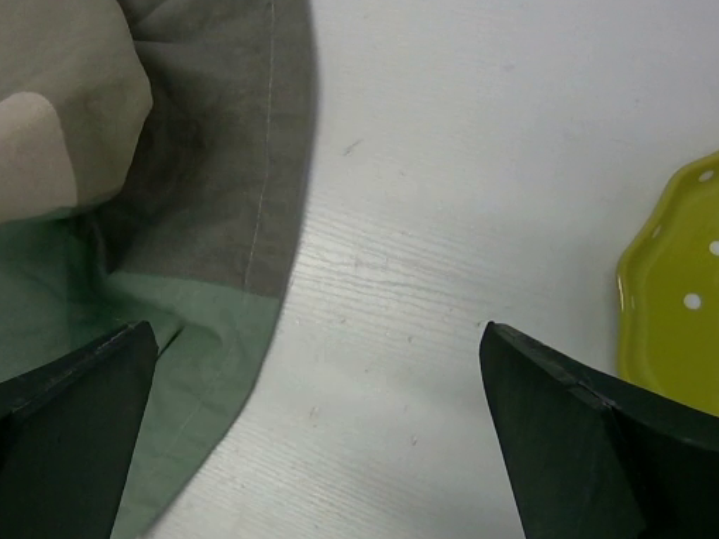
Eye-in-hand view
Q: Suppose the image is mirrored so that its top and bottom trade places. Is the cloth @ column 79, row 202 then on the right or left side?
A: Left
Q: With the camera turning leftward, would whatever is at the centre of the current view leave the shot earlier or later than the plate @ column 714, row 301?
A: Later
